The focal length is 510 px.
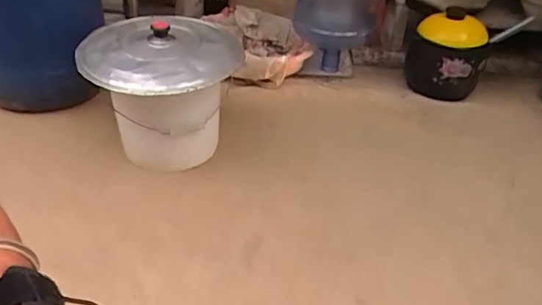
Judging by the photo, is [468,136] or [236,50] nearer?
[236,50]

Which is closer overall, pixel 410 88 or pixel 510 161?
pixel 510 161

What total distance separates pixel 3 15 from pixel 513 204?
4.182ft

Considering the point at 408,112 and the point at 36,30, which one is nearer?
the point at 36,30

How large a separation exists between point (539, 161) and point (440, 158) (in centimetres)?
24.7

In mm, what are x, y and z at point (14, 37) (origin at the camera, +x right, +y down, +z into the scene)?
(-601, -268, 1195)

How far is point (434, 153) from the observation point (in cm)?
134.0

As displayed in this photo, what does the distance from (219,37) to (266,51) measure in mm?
428

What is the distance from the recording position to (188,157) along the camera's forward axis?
114.1 cm

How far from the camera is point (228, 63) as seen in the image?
108.5cm

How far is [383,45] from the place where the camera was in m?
1.991

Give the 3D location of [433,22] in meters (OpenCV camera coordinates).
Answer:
(0.484, -0.388, 1.528)

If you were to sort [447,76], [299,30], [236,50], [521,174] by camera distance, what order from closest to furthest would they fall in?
1. [236,50]
2. [521,174]
3. [447,76]
4. [299,30]

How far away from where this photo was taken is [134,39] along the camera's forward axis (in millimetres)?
1118

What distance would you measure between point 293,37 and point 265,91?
20.8 centimetres

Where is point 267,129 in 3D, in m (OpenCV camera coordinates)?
(-0.009, -0.061, 1.346)

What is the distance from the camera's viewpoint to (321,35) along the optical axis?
58.27 inches

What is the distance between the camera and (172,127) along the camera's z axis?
109.7cm

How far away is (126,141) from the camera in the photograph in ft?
3.894

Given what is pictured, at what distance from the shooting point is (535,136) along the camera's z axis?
4.470ft

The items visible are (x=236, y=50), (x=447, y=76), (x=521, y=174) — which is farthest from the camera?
(x=447, y=76)

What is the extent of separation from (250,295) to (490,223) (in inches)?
24.80

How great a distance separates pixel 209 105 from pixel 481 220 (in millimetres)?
713
